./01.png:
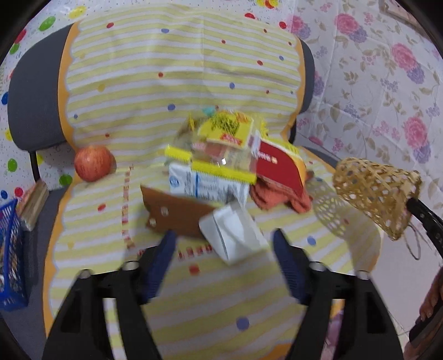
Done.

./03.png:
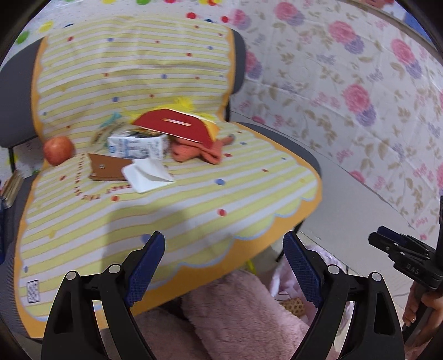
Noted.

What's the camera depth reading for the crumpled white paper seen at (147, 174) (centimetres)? 21.5 centimeters from the camera.
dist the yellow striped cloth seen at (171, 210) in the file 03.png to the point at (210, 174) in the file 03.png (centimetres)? The distance is about 9.9 centimeters.
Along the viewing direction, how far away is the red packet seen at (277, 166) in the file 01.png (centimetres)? Around 23.2 centimeters.
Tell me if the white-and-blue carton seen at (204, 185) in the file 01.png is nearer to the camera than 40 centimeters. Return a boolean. true
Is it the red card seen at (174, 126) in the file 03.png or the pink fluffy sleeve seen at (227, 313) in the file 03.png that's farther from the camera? The red card lies farther out.
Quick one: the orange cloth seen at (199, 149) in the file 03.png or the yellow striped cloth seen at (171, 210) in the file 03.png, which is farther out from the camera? Probably the orange cloth.
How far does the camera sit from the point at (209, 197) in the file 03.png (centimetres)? It's about 22.9 centimeters away.
